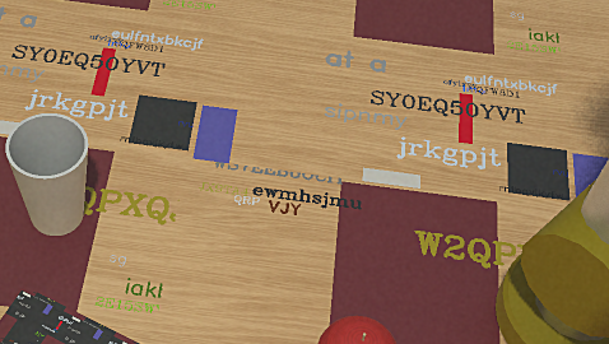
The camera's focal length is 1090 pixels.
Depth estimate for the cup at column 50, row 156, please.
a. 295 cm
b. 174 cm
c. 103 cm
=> c
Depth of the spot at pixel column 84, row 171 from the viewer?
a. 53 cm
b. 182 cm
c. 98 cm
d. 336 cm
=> c
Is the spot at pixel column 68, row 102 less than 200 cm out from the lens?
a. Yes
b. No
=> a
